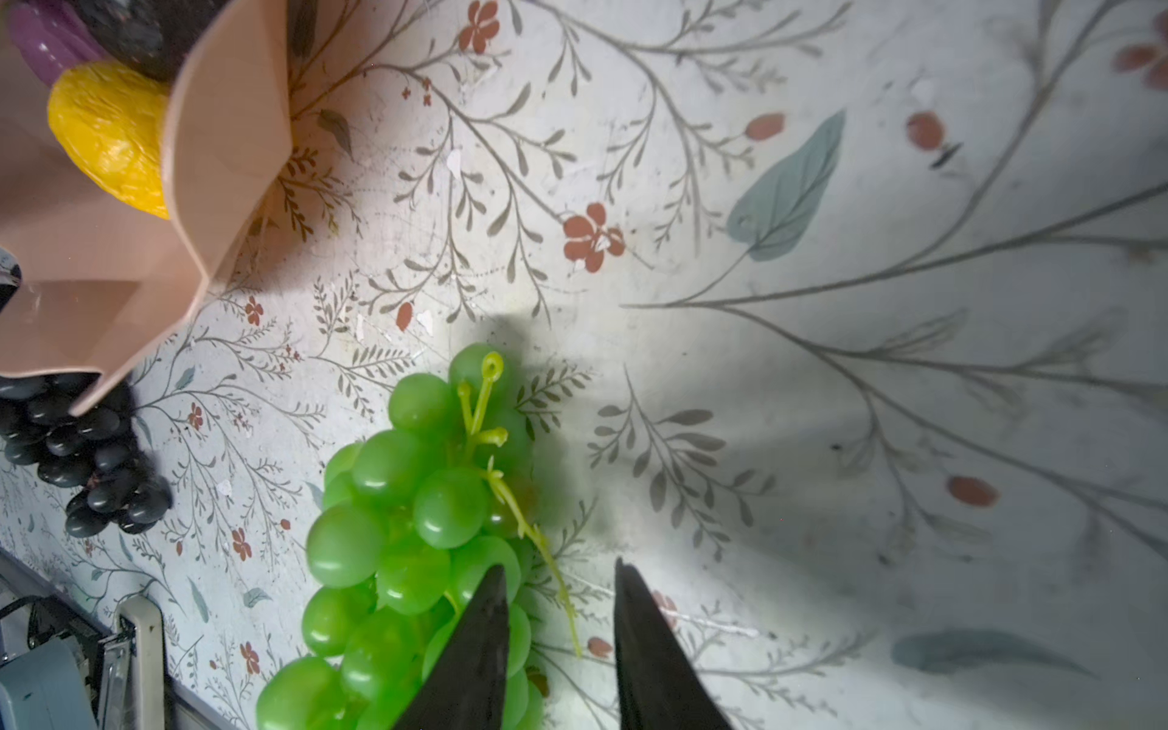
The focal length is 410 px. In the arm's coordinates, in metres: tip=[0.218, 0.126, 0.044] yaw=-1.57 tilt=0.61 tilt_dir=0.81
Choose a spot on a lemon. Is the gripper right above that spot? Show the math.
Lemon: pixel (107, 104)
Spot straight below the gripper: (609, 525)
Error right in the picture: about -0.169 m
Error up in the picture: about 0.131 m
Picture right, in the arm's axes = (cos(yaw), sin(yaw)) = (cos(-1.57), sin(-1.57)) = (0.001, -1.000)
Picture up, in the arm's axes = (-sin(yaw), cos(yaw)) = (1.000, 0.001)
Move = error right * picture right + error up * picture up = -0.169 * (0.001, -1.000) + 0.131 * (1.000, 0.001) = (0.131, 0.169) m
New position = tip + move = (0.218, 0.126) + (0.131, 0.169) = (0.349, 0.295) m
Length of the move = sqrt(0.131^2 + 0.169^2) = 0.214 m
Lined up (within 0.02 m)? 0.214 >= 0.02, so no
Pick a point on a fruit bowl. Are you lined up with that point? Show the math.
Fruit bowl: pixel (119, 269)
Spot straight below the gripper: (609, 525)
Error right in the picture: about -0.238 m
Error up in the picture: about 0.084 m
Picture right, in the arm's axes = (cos(yaw), sin(yaw)) = (cos(-1.57), sin(-1.57)) = (0.001, -1.000)
Picture up, in the arm's axes = (-sin(yaw), cos(yaw)) = (1.000, 0.001)
Move = error right * picture right + error up * picture up = -0.238 * (0.001, -1.000) + 0.084 * (1.000, 0.001) = (0.084, 0.238) m
New position = tip + move = (0.218, 0.126) + (0.084, 0.238) = (0.302, 0.364) m
Length of the move = sqrt(0.084^2 + 0.238^2) = 0.252 m
Lined up (within 0.02 m)? 0.252 >= 0.02, so no
